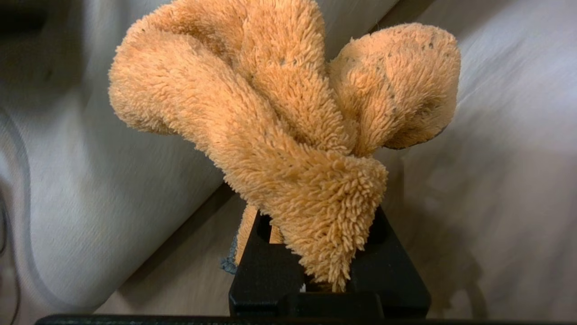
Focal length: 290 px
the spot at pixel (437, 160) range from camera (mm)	190
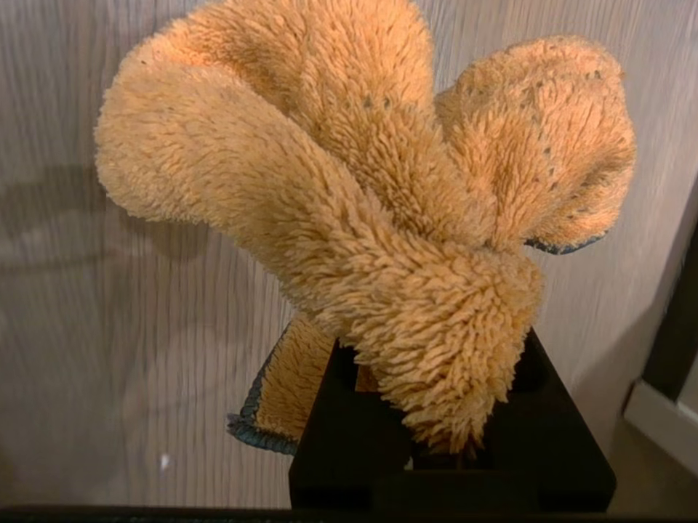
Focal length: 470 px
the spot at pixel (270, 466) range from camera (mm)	427
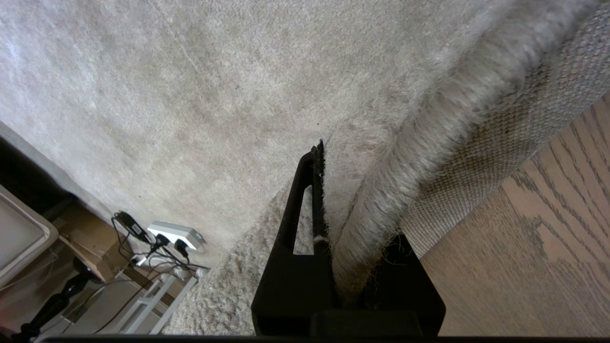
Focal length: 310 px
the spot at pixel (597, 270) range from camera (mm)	314
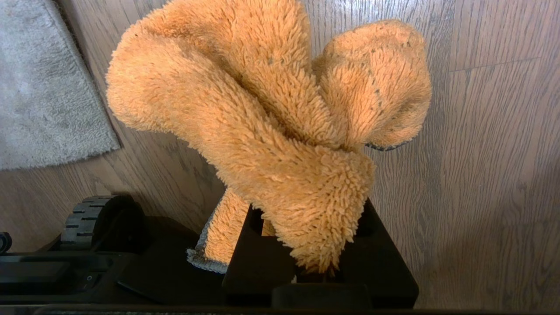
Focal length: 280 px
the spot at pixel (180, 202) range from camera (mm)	526
